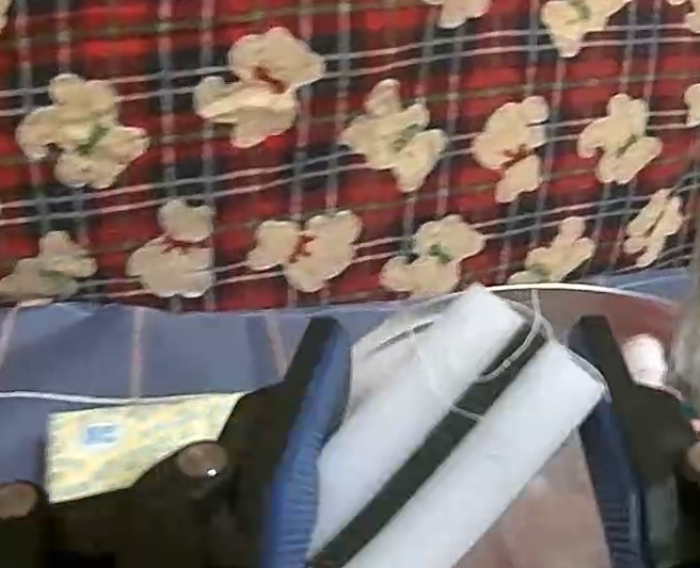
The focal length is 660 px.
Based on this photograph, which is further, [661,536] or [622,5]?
[622,5]

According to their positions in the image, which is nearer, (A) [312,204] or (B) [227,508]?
(B) [227,508]

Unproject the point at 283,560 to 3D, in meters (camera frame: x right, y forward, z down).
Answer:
(-0.009, 0.076, 0.034)

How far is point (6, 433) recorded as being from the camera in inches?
12.05

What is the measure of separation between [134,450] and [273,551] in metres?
0.186

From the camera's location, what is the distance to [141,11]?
0.328 m

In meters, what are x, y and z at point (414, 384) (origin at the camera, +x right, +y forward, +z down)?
(0.010, 0.104, 0.016)

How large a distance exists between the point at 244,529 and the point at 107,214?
35.1cm

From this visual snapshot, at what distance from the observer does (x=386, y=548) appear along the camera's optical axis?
0.090m

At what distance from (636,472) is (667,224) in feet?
1.681

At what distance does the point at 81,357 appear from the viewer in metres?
0.371

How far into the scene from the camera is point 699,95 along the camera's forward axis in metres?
0.457

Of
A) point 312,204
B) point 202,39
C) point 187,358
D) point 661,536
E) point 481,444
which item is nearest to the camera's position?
point 661,536

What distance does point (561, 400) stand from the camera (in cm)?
9.4

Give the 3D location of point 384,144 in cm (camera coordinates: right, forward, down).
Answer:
(2.2, 42.3, -9.2)

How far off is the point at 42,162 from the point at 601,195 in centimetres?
41.0

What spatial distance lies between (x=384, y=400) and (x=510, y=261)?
418 millimetres

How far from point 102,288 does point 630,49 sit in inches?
16.43

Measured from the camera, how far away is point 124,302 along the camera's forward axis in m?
0.433

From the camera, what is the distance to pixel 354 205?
1.449 feet

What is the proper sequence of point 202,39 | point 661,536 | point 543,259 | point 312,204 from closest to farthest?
point 661,536 → point 202,39 → point 312,204 → point 543,259

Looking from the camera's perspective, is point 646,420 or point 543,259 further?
point 543,259

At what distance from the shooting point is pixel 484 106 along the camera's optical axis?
431 mm
